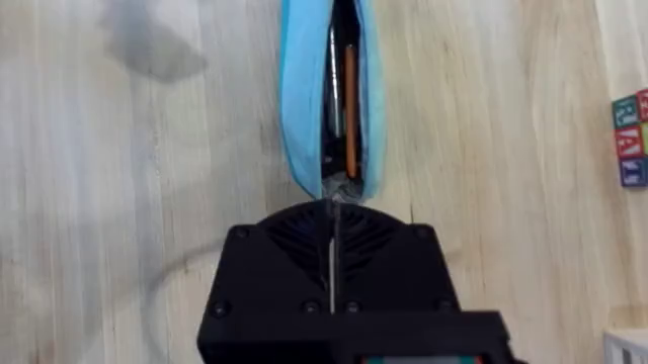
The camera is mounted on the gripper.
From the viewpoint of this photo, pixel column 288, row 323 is 4.5 inches away.
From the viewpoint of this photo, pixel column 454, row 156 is 14.3 inches away.
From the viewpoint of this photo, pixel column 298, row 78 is 11.3 inches away.
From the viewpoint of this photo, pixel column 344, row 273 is 5.7 inches away.
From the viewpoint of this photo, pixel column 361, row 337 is 4.2 inches away.
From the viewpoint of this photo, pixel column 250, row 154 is 13.5 inches away.
